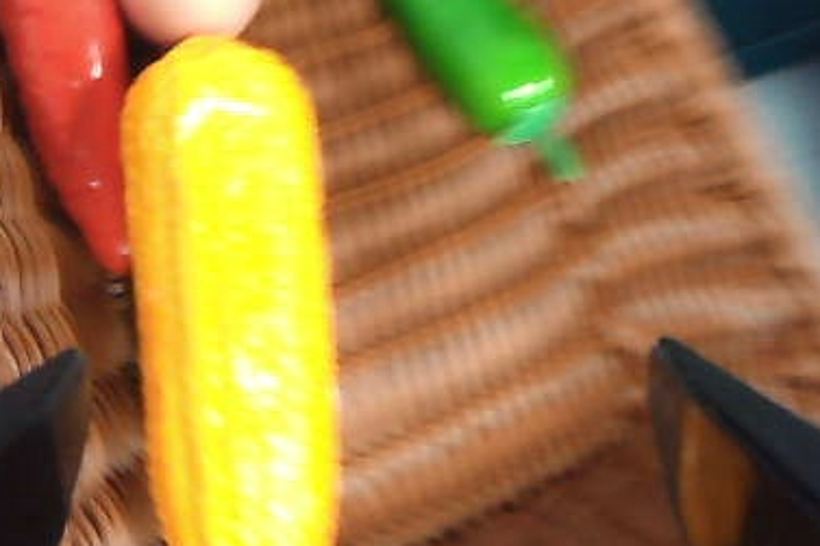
If this photo were flipped horizontally, which side would the corn be on, left or right?
Answer:
right
If the gripper is at the image centre, which way, right or left, must it move in the image to get away from the corn?
Answer:
right
